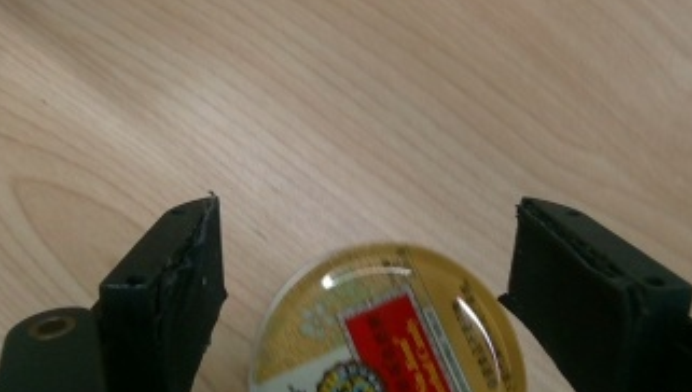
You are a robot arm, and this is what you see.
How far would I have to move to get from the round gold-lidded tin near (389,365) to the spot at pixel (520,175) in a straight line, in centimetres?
9.1 centimetres.
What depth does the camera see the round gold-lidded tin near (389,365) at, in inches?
4.1 inches.
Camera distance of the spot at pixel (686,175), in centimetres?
17.6 centimetres.
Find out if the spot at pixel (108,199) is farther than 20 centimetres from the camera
No.
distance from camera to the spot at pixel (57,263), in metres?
0.133 metres.
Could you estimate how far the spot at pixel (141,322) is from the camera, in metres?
0.063 metres.
